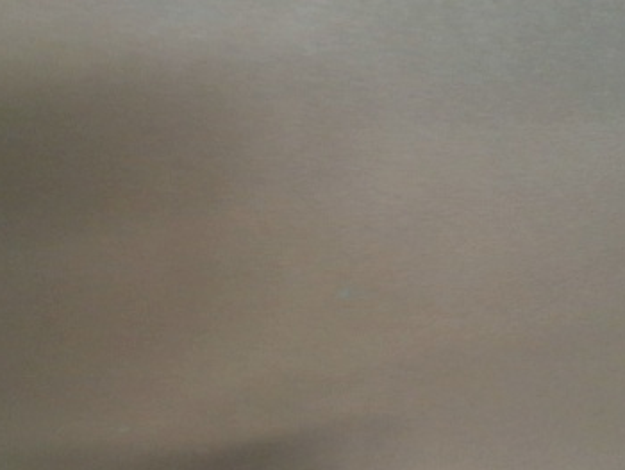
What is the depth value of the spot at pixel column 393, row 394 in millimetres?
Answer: 193 mm.
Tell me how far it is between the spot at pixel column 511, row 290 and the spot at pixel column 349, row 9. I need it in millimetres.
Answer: 85 mm.
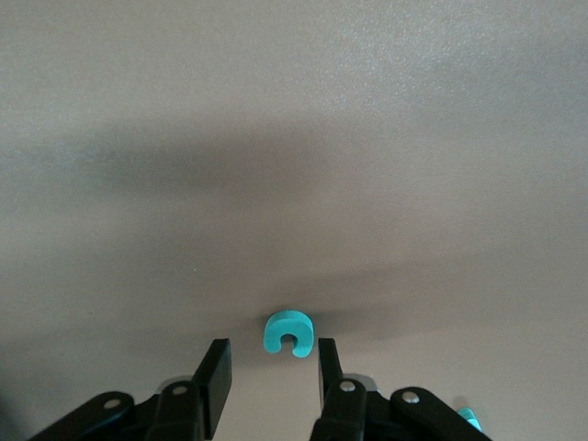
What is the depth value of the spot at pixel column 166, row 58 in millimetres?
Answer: 144 mm.
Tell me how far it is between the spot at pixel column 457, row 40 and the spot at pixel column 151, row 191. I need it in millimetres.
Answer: 146 mm.
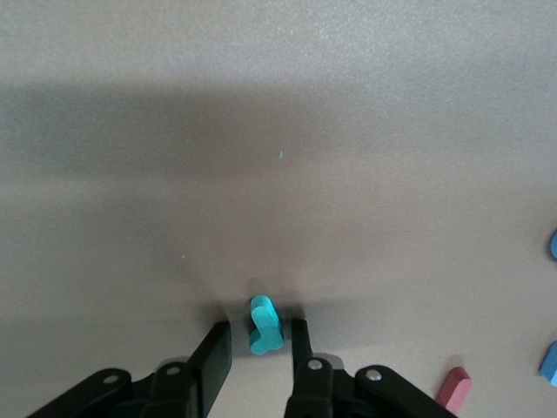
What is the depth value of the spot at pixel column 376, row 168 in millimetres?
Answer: 133 mm.
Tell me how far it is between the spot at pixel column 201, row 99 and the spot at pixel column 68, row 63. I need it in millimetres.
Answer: 44 mm.
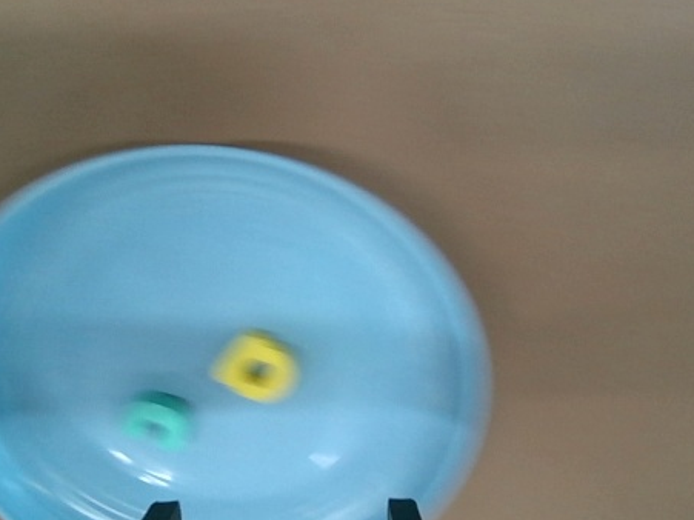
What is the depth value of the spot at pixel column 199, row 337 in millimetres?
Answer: 226 mm.
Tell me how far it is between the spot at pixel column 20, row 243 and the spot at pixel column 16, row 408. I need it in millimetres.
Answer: 71 mm.
